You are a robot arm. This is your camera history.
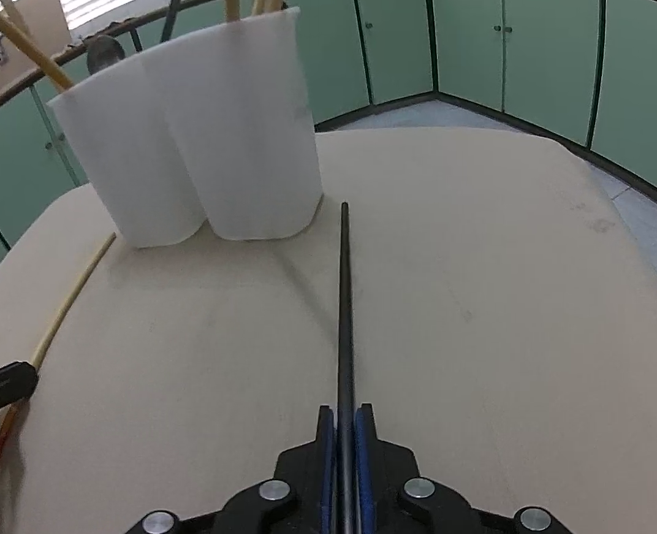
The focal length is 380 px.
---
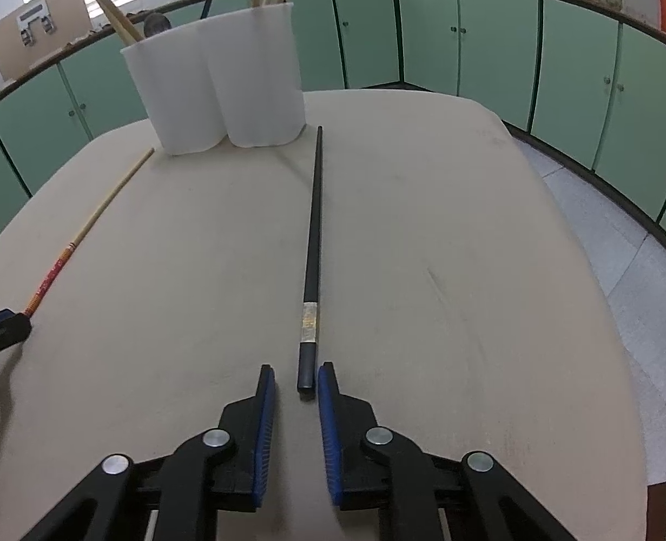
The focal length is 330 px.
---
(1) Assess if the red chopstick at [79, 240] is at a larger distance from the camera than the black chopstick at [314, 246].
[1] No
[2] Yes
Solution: 2
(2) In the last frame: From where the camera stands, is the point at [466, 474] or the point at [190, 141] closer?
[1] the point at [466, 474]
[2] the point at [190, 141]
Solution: 1
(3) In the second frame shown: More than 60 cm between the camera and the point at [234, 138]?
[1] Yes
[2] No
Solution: 2
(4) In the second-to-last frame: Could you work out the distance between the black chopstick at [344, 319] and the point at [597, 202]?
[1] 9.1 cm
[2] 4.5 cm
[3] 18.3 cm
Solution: 3
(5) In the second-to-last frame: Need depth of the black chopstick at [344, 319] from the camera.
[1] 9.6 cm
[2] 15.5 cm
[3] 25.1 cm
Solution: 2
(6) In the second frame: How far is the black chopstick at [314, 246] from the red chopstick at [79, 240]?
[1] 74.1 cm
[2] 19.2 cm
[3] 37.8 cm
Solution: 2
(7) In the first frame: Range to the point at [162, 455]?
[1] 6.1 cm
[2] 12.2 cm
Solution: 2
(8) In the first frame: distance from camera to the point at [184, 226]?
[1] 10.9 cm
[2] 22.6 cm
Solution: 2
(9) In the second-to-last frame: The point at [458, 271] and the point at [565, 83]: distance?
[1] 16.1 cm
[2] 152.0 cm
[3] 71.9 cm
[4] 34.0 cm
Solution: 2
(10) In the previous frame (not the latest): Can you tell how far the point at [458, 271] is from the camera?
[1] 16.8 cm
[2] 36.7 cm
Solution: 1
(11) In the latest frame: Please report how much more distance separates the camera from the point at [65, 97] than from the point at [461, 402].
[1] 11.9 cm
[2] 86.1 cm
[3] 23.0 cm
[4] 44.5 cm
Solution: 2
